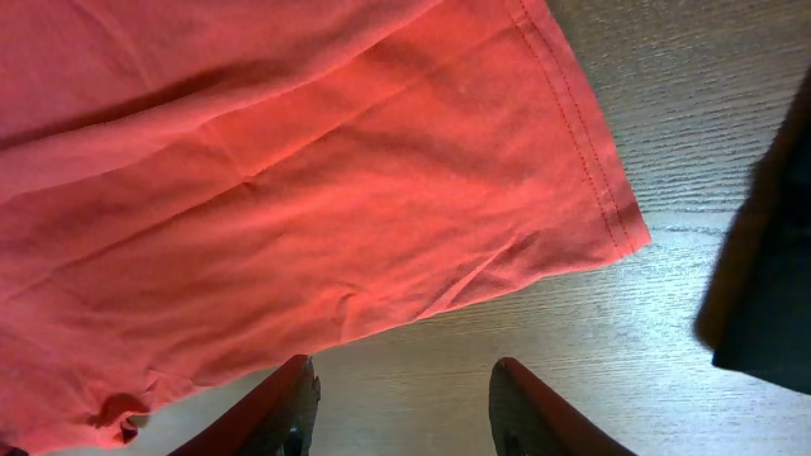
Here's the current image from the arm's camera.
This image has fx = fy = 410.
(1) Is the part of the black garment located at (x=764, y=348) lost if only the left half of the frame is kept?
(A) no (B) yes
Solution: B
(2) Which side of the frame should the arm head for if it wants to touch the black garment located at (x=764, y=348): right or left?
(A) left (B) right
Solution: B
